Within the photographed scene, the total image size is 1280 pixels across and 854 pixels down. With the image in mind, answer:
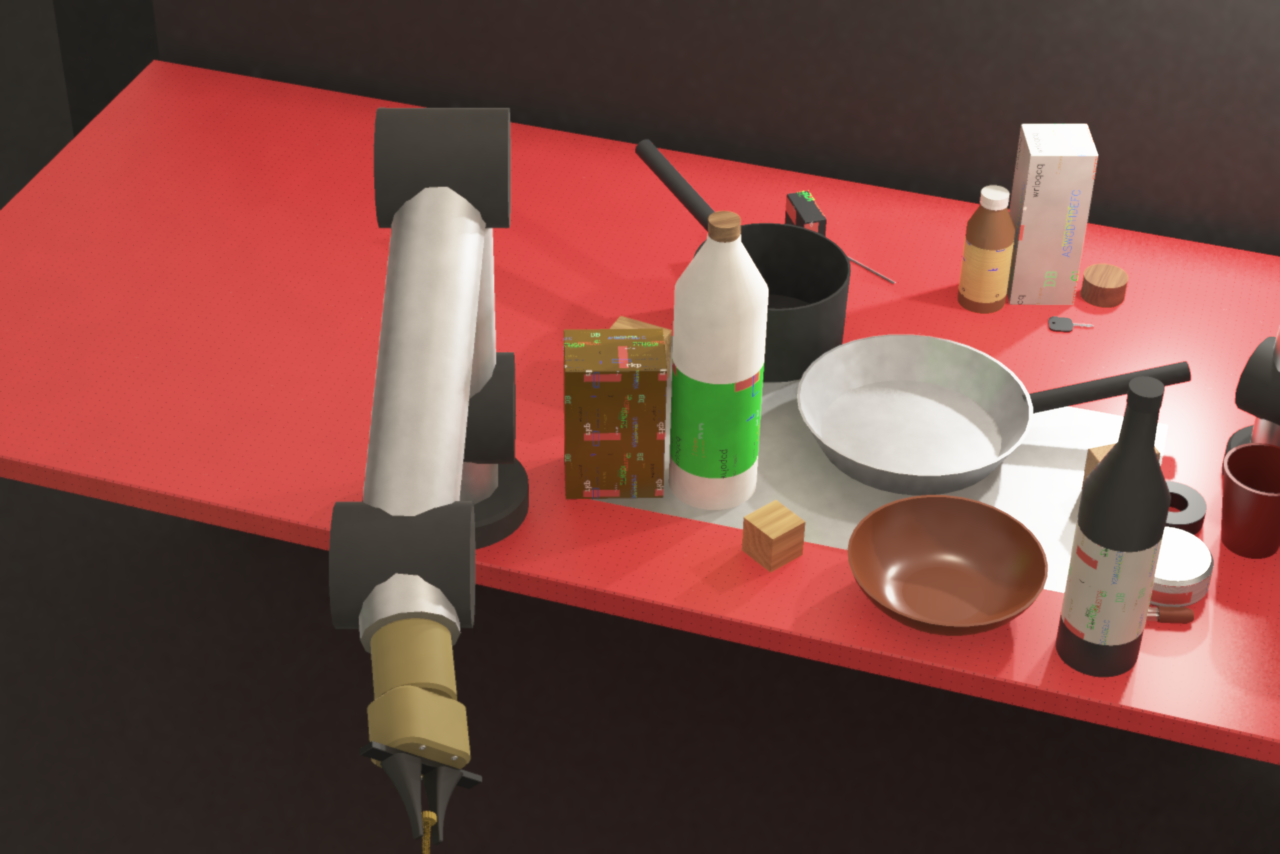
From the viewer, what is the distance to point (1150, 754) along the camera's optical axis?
3.087 metres

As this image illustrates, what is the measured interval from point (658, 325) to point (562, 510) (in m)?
0.335

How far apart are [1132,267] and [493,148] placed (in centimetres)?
95.0

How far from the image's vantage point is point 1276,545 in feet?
7.158

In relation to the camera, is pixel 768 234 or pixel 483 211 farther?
pixel 768 234

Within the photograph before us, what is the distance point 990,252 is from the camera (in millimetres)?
2461

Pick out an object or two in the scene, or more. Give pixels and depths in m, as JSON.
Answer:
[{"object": "bolt", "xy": [427, 823], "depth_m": 1.762}, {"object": "key", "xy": [1064, 324], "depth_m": 2.492}]

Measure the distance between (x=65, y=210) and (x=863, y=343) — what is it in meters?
0.962

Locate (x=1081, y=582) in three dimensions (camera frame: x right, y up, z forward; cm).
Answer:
(39.2, -13.8, 200.4)

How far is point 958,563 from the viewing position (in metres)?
2.167

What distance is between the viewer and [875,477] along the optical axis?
2.238m

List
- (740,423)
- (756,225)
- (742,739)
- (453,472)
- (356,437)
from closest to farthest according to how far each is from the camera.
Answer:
1. (453,472)
2. (740,423)
3. (356,437)
4. (756,225)
5. (742,739)

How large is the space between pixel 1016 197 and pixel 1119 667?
2.112ft

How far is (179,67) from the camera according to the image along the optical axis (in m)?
2.927

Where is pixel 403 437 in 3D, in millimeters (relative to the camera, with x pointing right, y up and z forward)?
(-198, -9, 1887)

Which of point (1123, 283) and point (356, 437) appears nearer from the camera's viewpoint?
point (356, 437)

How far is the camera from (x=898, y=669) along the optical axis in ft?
6.823

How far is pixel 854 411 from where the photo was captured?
235.7 cm
